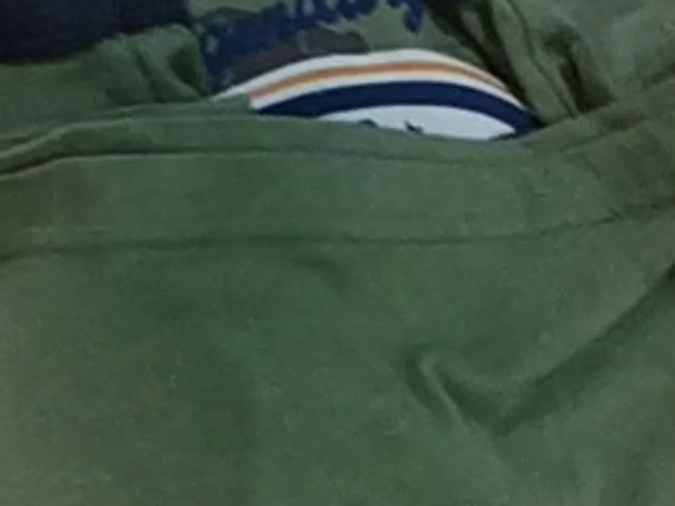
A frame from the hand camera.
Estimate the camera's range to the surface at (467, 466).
Roughly 7.8 in from the viewpoint.
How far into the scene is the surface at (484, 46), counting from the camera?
Its depth is about 9.8 in.
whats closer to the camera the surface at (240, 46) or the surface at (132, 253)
The surface at (132, 253).
